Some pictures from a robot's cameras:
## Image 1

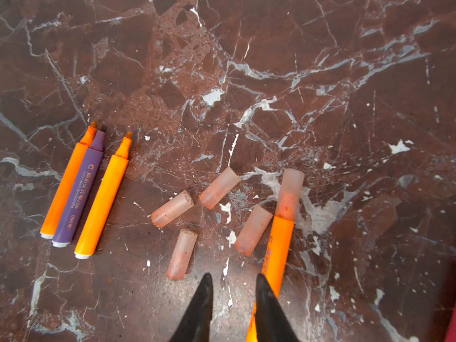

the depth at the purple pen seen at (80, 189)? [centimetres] 19.8 centimetres
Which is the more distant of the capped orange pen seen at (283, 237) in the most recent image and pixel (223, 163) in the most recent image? pixel (223, 163) in the most recent image
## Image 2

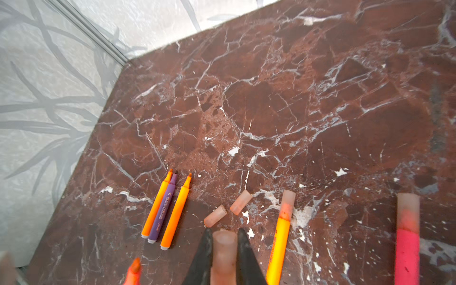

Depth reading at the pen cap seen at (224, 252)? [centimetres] 8.4 centimetres
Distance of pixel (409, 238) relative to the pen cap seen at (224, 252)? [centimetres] 19.7 centimetres
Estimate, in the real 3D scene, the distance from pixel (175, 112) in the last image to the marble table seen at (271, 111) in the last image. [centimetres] 23.6 centimetres
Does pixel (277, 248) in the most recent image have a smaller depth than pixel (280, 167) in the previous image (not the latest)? no
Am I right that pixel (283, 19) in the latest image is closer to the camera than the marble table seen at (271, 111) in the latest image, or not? no
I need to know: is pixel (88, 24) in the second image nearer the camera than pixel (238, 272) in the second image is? no
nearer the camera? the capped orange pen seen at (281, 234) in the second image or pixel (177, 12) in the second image the capped orange pen seen at (281, 234) in the second image
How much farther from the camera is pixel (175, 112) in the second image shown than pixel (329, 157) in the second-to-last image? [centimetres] 25.0 centimetres
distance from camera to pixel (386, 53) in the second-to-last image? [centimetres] 15.2 centimetres
